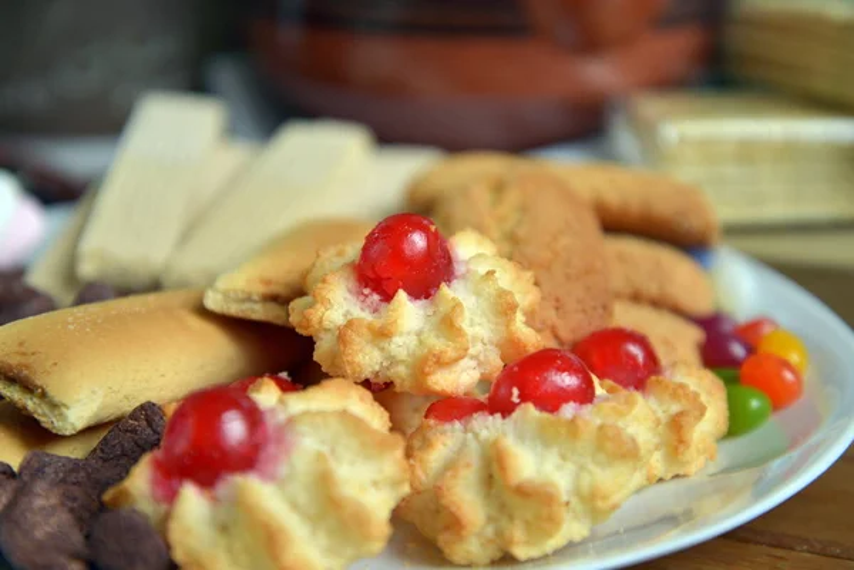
Which sits closer to the camera, the red candied cherry at (211, 438) or the brown cookie at (592, 185), in this frame? Answer in a sentence. Comparing the red candied cherry at (211, 438) and the brown cookie at (592, 185), the smaller distance from the camera belongs to the red candied cherry.
between the spot at (171, 385) and the rectangular biscuit at (273, 197) which is further from camera
Answer in a sentence. Of the two, the spot at (171, 385) and the rectangular biscuit at (273, 197), the farther is the rectangular biscuit at (273, 197).
Using depth, how far is the brown cookie at (592, 185) from the spot at (165, 218)? Answer in a sentence. The Euclidean distance from the brown cookie at (592, 185) to the spot at (165, 218) measures 0.103 meters.
What depth would a depth sensor at the camera report for the spot at (602, 200)? Answer in a sentence. The spot at (602, 200) is at a depth of 0.359 meters.
Estimate the camera's range to the spot at (244, 200). Answer in a sentence. The range from the camera to the spot at (244, 200) is 0.379 meters.
the depth at the spot at (165, 218)? Answer in a sentence. The range from the camera to the spot at (165, 218) is 0.372 meters.
How far from the rectangular biscuit at (273, 197) is the red candied cherry at (211, 438)? Answer in a sentence. From the red candied cherry at (211, 438) to the rectangular biscuit at (273, 197) it is 0.142 meters.
